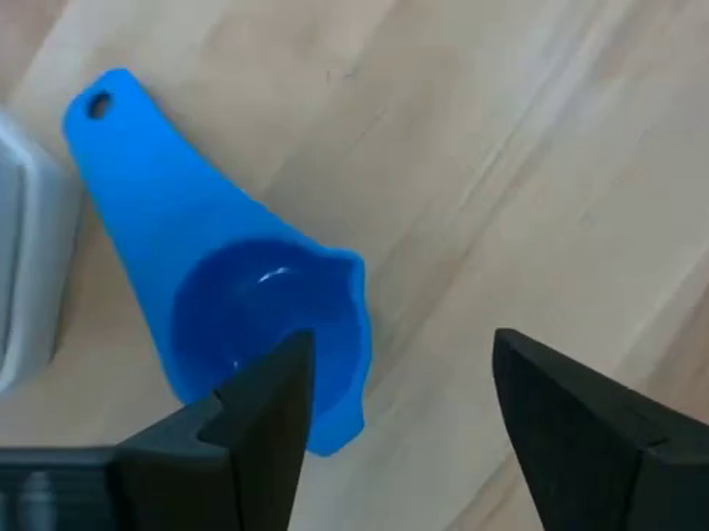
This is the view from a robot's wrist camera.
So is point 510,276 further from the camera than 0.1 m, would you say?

yes

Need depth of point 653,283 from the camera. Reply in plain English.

0.163 m.

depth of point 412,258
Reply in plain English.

I'd estimate 0.165 m.

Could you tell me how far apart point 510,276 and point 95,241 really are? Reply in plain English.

~0.145 m

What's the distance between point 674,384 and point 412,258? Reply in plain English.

It comes to 0.104 m.

